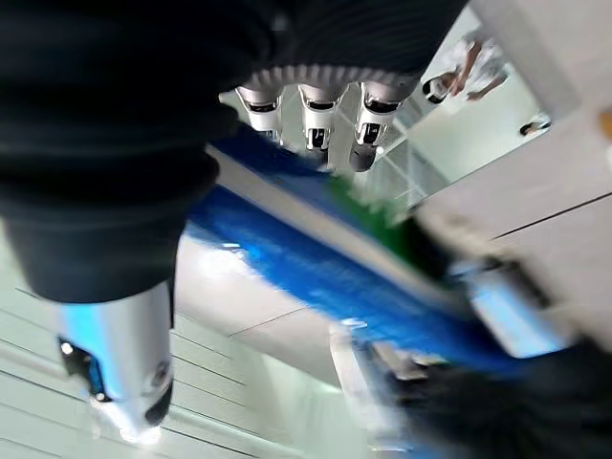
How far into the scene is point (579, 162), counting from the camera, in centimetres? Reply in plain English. Point (579, 162) lies at roughly 55 cm from the camera.
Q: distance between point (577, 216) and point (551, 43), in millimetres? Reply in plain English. The 3D distance between point (577, 216) and point (551, 43) comes to 380 mm.
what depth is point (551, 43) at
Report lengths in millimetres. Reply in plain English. Point (551, 43) has a depth from the camera of 438 mm.
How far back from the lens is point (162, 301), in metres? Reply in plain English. The distance between the lens and point (162, 301) is 0.08 m.
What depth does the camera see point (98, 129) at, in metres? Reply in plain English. Point (98, 129) is at a depth of 0.05 m.
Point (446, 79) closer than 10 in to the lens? No.
